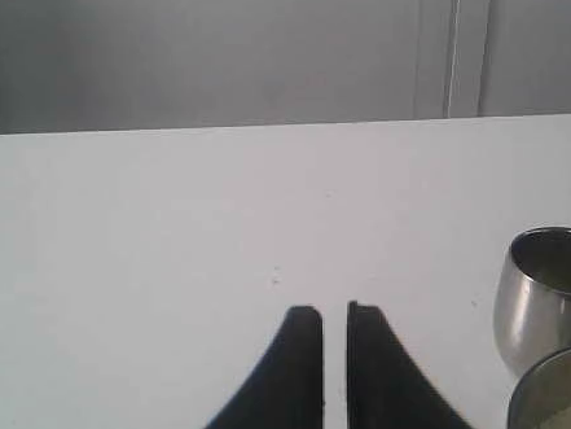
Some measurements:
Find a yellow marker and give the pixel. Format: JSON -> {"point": null}
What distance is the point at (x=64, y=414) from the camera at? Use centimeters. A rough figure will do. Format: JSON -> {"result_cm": 40}
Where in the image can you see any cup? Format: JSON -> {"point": [566, 294]}
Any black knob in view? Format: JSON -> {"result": false}
